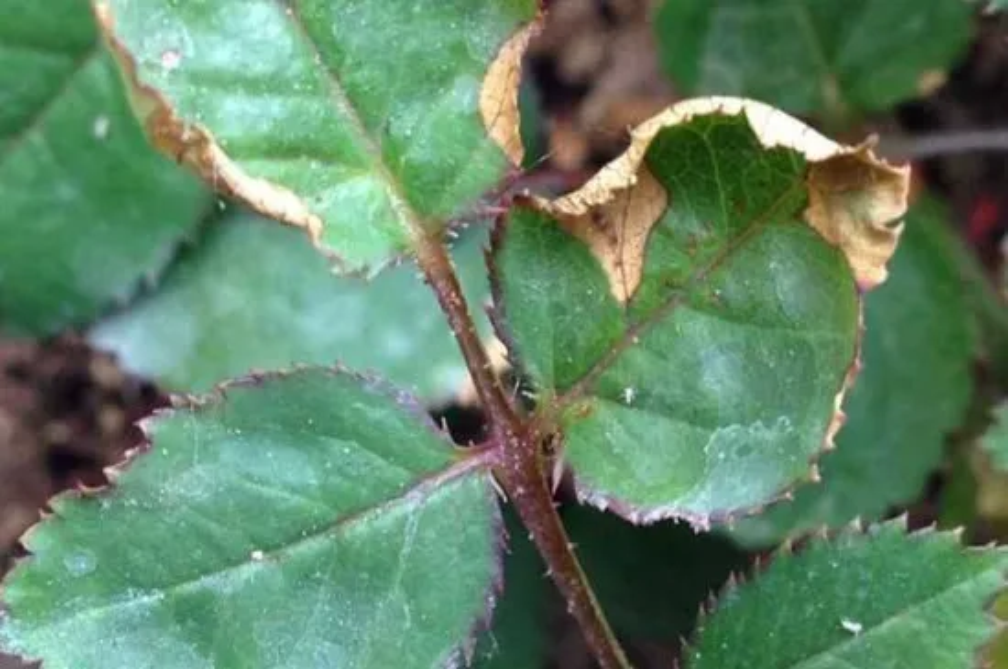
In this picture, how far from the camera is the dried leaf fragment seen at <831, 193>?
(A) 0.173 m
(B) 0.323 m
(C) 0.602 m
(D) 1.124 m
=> A
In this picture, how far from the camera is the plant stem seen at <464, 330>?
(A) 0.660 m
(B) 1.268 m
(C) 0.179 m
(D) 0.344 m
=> C
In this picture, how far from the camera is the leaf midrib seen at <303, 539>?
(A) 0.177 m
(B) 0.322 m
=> A
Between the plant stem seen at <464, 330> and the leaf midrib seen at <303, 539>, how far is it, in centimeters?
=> 1.9 cm.
